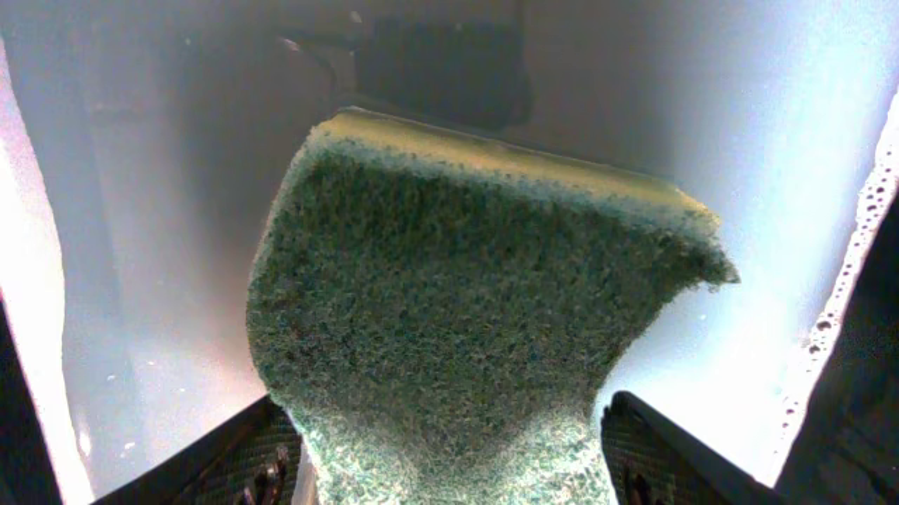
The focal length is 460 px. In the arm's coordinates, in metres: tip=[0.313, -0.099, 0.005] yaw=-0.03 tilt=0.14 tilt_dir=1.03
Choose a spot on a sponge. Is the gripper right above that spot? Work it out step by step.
Sponge: pixel (478, 324)
Going straight down, the gripper lands at: (448, 415)
Gap right in the image ≈ 0.004 m
Gap up in the image ≈ 0.028 m
Image right, in the arm's axes = (cos(yaw), sin(yaw)) = (cos(-0.03), sin(-0.03)) = (1.000, -0.030)
Image up, in the arm's axes = (-sin(yaw), cos(yaw)) = (0.030, 1.000)
Move = gap right · image right + gap up · image up = 0.004 · (1.000, -0.030) + 0.028 · (0.030, 1.000) = (0.005, 0.028) m
Target = tip + move = (0.313, -0.099) + (0.005, 0.028) = (0.318, -0.071) m
Length of the move = √(0.005² + 0.028²) = 0.028 m
Lined up (within 0.02 m)? 0.028 ≥ 0.02, so no
